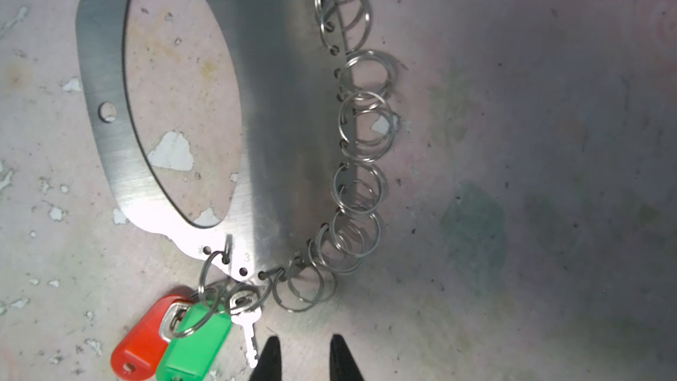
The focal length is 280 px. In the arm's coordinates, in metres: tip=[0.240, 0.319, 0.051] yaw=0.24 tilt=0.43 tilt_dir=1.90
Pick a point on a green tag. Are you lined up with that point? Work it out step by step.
Green tag: pixel (190, 353)
Where the gripper would land: (302, 301)
Gap right in the image ≈ -0.051 m
Gap up in the image ≈ -0.018 m
Image right, in the arm's axes = (cos(yaw), sin(yaw)) = (cos(0.24), sin(0.24)) = (0.971, 0.238)
Image up, in the arm's axes = (-sin(yaw), cos(yaw)) = (-0.238, 0.971)
Move = gap right × image right + gap up × image up = -0.051 × (0.971, 0.238) + (-0.018) × (-0.238, 0.971) = (-0.045, -0.030) m
Goal = tip + move = (0.240, 0.319) + (-0.045, -0.030) = (0.195, 0.289) m
Distance to move = √((-0.045)² + (-0.030)²) = 0.054 m
Lined up (within 0.02 m)? 0.054 ≥ 0.02, so no
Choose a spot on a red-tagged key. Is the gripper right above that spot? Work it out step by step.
Red-tagged key: pixel (136, 357)
Where the gripper would land: (302, 301)
Gap right in the image ≈ -0.078 m
Gap up in the image ≈ -0.022 m
Image right, in the arm's axes = (cos(yaw), sin(yaw)) = (cos(0.24), sin(0.24)) = (0.971, 0.238)
Image up, in the arm's axes = (-sin(yaw), cos(yaw)) = (-0.238, 0.971)
Move = gap right × image right + gap up × image up = -0.078 × (0.971, 0.238) + (-0.022) × (-0.238, 0.971) = (-0.071, -0.040) m
Goal = tip + move = (0.240, 0.319) + (-0.071, -0.040) = (0.169, 0.279) m
Distance to move = √((-0.071)² + (-0.040)²) = 0.081 m
Lined up (within 0.02 m)? 0.081 ≥ 0.02, so no
